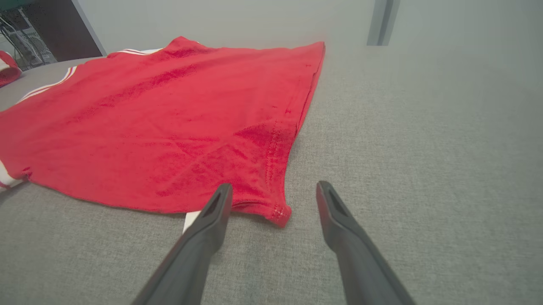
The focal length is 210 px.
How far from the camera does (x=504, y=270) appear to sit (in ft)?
0.397

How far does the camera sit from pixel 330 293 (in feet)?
0.410

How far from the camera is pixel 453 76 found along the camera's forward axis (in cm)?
26.9

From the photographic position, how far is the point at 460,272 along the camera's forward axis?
0.124m

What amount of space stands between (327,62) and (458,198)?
245mm

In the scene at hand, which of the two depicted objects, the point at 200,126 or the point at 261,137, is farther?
the point at 200,126

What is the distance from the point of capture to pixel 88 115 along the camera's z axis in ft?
0.778

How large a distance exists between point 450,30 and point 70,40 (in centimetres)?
201.2

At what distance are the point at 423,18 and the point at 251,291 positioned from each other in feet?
2.634

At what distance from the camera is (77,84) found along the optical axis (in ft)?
0.968

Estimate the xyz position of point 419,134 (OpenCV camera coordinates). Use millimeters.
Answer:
(137, -33, 193)

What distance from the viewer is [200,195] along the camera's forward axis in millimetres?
152

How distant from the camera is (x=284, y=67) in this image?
285 millimetres

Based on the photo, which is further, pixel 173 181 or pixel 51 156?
pixel 51 156

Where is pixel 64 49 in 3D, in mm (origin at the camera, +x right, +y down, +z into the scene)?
(-1303, -754, 1253)

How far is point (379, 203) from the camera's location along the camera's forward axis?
0.153m

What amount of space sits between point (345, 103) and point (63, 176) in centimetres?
28.5

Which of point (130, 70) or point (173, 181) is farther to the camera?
point (130, 70)

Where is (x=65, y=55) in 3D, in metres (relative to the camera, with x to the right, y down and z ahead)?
(-1.271, -0.703, 1.234)

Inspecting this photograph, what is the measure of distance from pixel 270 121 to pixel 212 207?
0.099 m

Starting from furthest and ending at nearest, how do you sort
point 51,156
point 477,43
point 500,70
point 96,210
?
point 477,43, point 500,70, point 51,156, point 96,210

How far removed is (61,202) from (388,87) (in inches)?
13.93

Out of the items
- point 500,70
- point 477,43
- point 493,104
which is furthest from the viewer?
point 477,43
